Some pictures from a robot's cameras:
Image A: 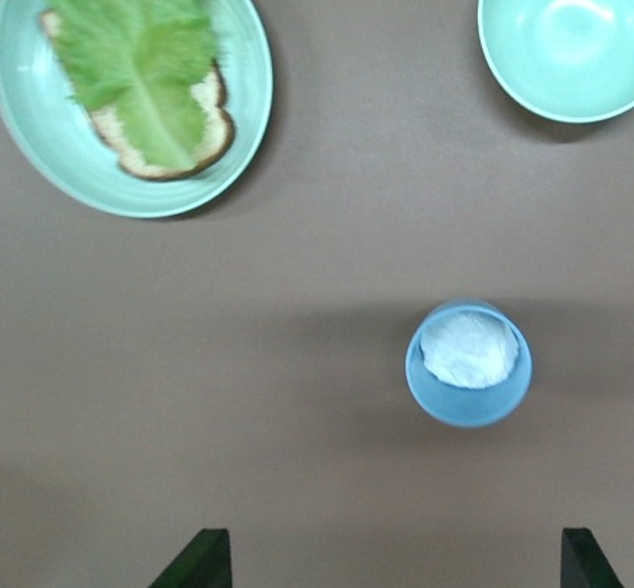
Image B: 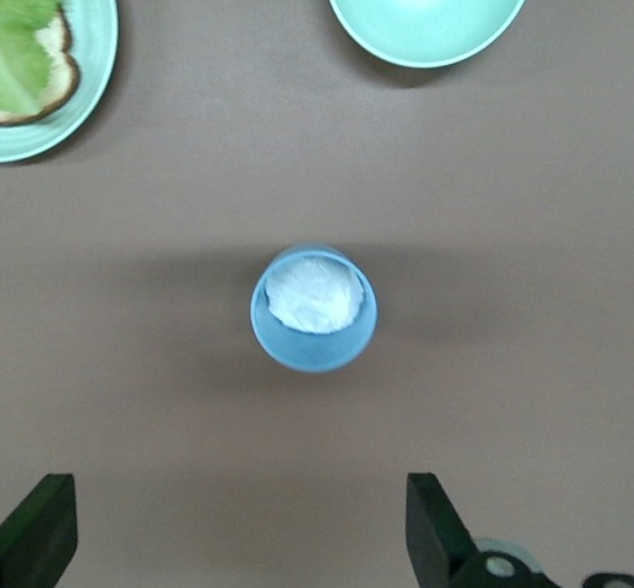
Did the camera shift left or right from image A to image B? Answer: right
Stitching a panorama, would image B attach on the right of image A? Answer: yes
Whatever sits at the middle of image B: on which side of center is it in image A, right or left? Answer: right
